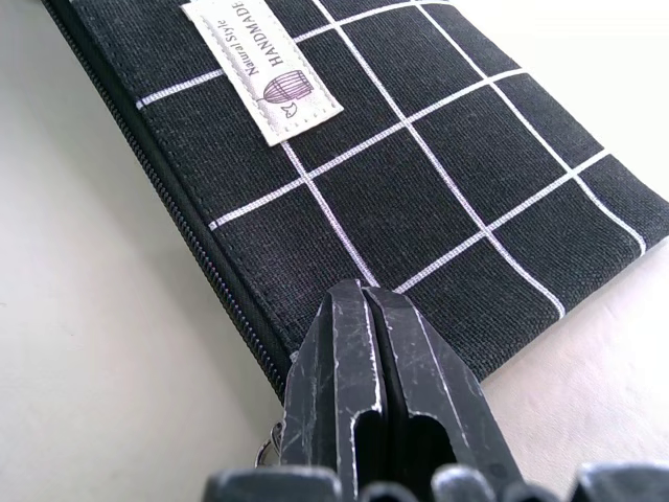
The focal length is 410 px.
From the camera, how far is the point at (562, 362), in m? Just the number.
0.126
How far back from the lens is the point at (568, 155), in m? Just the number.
0.133
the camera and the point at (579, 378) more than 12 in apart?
No
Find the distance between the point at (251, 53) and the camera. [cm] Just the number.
12.5
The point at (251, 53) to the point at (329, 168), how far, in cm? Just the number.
4.4
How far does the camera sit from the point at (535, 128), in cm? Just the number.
13.5
